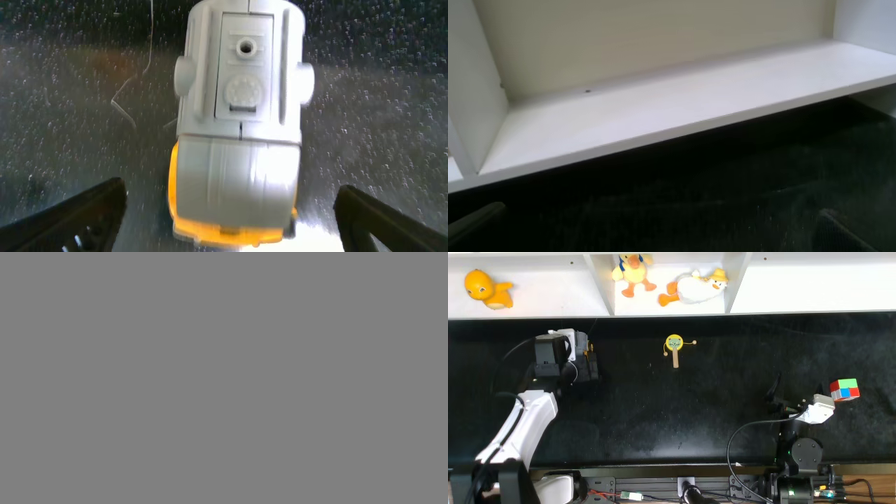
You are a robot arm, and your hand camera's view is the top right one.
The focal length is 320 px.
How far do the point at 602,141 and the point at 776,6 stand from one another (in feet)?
1.190

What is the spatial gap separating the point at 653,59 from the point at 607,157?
16.9cm

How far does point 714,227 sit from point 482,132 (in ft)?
0.840

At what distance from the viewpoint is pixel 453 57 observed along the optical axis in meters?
0.300

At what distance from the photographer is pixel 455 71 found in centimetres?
29.5

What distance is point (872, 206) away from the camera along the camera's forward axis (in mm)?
302

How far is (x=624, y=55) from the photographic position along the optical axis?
0.469m

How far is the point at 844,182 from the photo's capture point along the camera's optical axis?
33.2 centimetres

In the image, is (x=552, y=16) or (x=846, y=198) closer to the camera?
(x=846, y=198)

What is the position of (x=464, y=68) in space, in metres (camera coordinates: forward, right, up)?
(0.317, -0.216, 0.060)

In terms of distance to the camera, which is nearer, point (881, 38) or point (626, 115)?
point (626, 115)

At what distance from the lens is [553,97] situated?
443 millimetres

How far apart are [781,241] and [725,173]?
106mm

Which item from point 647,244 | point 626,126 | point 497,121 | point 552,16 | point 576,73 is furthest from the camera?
point 576,73

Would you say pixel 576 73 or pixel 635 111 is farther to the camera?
pixel 576 73

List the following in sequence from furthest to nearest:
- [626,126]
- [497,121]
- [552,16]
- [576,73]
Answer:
[576,73]
[552,16]
[497,121]
[626,126]

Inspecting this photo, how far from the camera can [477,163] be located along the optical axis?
0.971 ft

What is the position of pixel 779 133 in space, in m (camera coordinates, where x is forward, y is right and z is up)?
(0.423, 0.142, -0.010)

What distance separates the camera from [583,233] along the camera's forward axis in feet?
1.058

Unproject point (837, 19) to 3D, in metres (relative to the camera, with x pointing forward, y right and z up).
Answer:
(0.516, 0.272, 0.175)

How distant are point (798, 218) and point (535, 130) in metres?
0.293

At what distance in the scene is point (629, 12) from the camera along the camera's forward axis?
17.43 inches

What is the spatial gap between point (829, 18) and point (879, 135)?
242 millimetres
